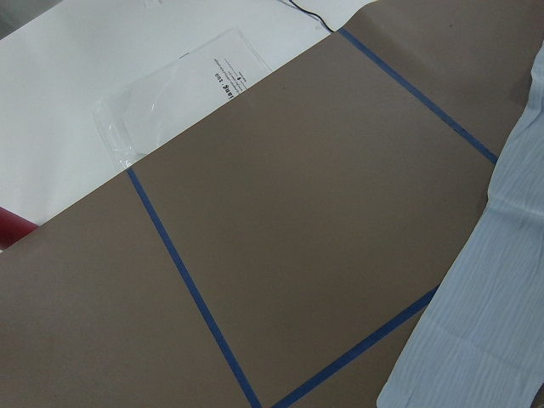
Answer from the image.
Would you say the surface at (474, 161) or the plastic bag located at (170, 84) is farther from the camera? The plastic bag located at (170, 84) is deeper.
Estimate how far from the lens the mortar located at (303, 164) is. I can't see the mortar here.
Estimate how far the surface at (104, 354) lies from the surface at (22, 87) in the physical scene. Somewhere around 71.1 centimetres.
